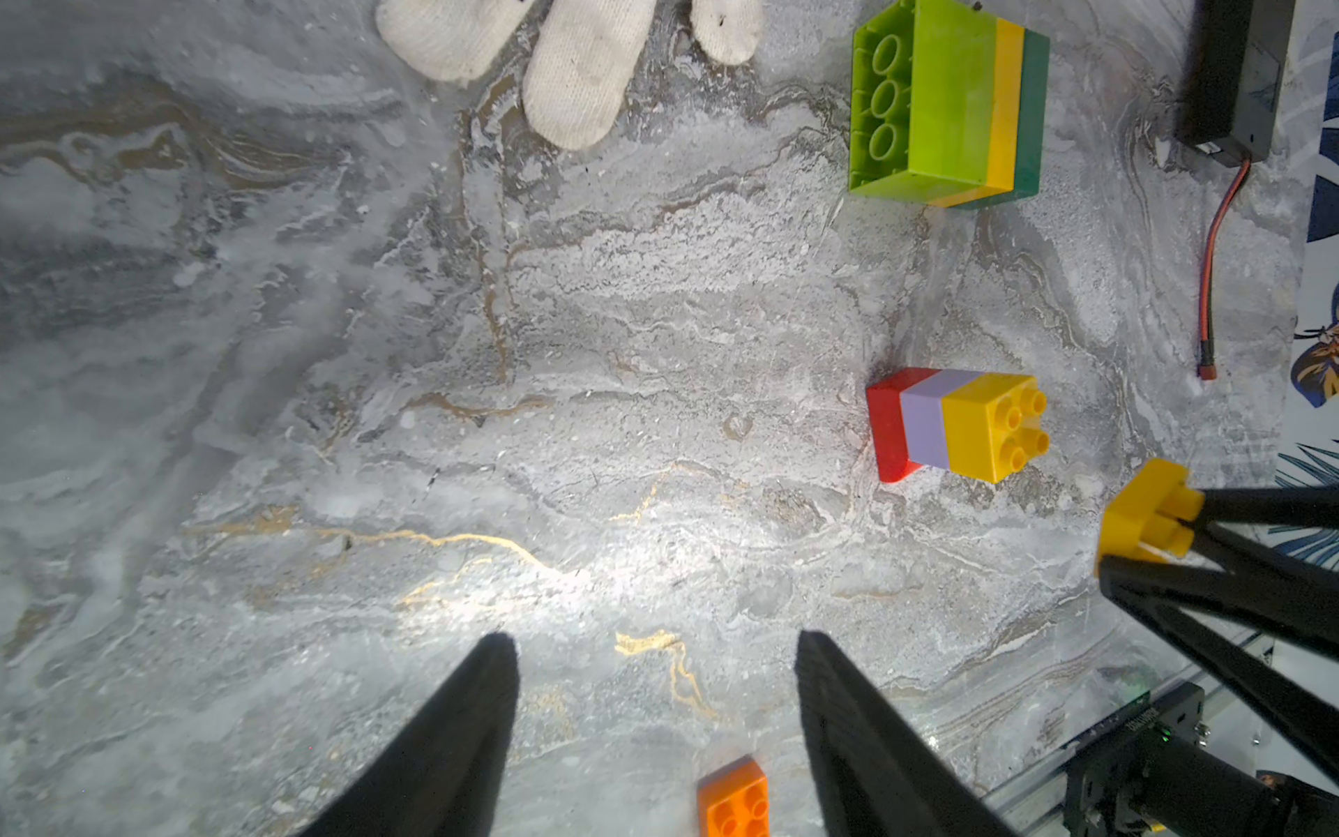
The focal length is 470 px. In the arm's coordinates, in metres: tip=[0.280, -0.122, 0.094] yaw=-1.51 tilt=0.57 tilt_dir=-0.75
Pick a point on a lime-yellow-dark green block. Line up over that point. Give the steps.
Lime-yellow-dark green block: pixel (950, 109)
Going straight down, the gripper lands at: (562, 525)
Error right in the picture ≈ 0.155 m
Error up in the picture ≈ 0.151 m
Picture right, in the arm's axes = (cos(yaw), sin(yaw)) = (cos(-1.51), sin(-1.51)) = (0.061, -0.998)
Picture up, in the arm's axes = (-sin(yaw), cos(yaw)) = (0.998, 0.061)
Move = error right * picture right + error up * picture up = 0.155 * (0.061, -0.998) + 0.151 * (0.998, 0.061) = (0.160, -0.145) m
Goal = tip + move = (0.280, -0.122) + (0.160, -0.145) = (0.440, -0.267) m
Length of the move = sqrt(0.160^2 + (-0.145)^2) = 0.216 m
Lined up before the move (within 0.02 m)? 0.216 >= 0.02, so no
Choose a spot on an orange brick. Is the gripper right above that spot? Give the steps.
Orange brick: pixel (734, 800)
Going straight down, the gripper lands at: (562, 525)
Error right in the picture ≈ 0.072 m
Error up in the picture ≈ -0.128 m
Picture right, in the arm's axes = (cos(yaw), sin(yaw)) = (cos(-1.51), sin(-1.51)) = (0.061, -0.998)
Picture up, in the arm's axes = (-sin(yaw), cos(yaw)) = (0.998, 0.061)
Move = error right * picture right + error up * picture up = 0.072 * (0.061, -0.998) + (-0.128) * (0.998, 0.061) = (-0.123, -0.080) m
Goal = tip + move = (0.280, -0.122) + (-0.123, -0.080) = (0.157, -0.202) m
Length of the move = sqrt((-0.123)^2 + (-0.080)^2) = 0.147 m
Lined up (within 0.02 m)? 0.147 >= 0.02, so no
